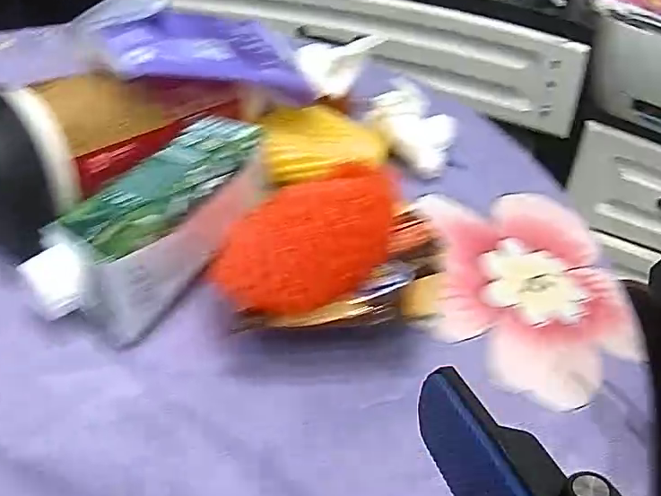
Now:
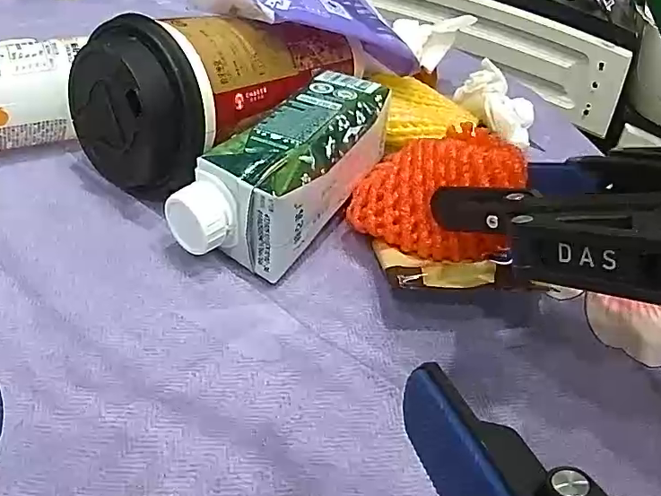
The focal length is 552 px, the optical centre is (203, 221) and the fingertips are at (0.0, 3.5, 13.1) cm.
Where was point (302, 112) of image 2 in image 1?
[161, 168]
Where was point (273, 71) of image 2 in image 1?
[139, 126]
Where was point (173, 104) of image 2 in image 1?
[35, 171]
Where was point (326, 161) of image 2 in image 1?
[177, 218]
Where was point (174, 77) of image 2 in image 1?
[31, 145]
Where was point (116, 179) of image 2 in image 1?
[0, 244]
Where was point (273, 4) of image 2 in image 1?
[132, 58]
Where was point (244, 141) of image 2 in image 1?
[95, 204]
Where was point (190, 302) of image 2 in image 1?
[48, 367]
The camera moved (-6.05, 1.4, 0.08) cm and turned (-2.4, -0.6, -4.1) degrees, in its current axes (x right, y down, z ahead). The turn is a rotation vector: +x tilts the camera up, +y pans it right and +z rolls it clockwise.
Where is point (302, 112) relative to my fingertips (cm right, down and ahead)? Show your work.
In image 1: (161, 168)
Lens distortion: small
With the camera's turn undone = (161, 168) rotated by (2.4, 0.6, 4.1) degrees = (171, 142)
Disparity in x = 171 - 302 = -131 px
Pixels from centre = 171 - 203 = -32 px
Depth = (focal length * move right - pixels from centre * move ahead) / disparity = (552 * (-6.05) - (-32) * 0.08) / (-131) = (-3339.6 - (-2.56)) / (-131) = -3337.04 / (-131) = 25.5 cm
Right of the camera ≈ 4.7 cm
Down from the camera ≈ -5.2 cm
From the fingertips = (right, down, depth) - fingertips = (4.7, -5.2, 25.5) - (0.0, 3.5, 13.1) = (4.7, -8.7, 12.4) cm
If I closed now, would that point be between the fingertips? no
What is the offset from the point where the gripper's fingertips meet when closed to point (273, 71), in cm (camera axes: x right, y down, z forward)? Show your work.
In image 1: (139, 126)
Lens distortion: small
With the camera's turn undone = (139, 126) rotated by (2.4, 0.6, 4.1) degrees = (152, 98)
Disparity in x = 152 - 273 = -121 px
Pixels from centre = 152 - 203 = -51 px
Depth = (focal length * move right - pixels from centre * move ahead) / disparity = (552 * (-6.05) - (-51) * 0.08) / (-121) = (-3339.6 - (-4.08)) / (-121) = -3335.52 / (-121) = 27.6 cm
Right of the camera ≈ 3.6 cm
Down from the camera ≈ -7.8 cm
From the fingertips = (right, down, depth) - fingertips = (3.6, -7.8, 27.6) - (0.0, 3.5, 13.1) = (3.6, -11.3, 14.5) cm
If I closed now, would that point be between the fingertips? no
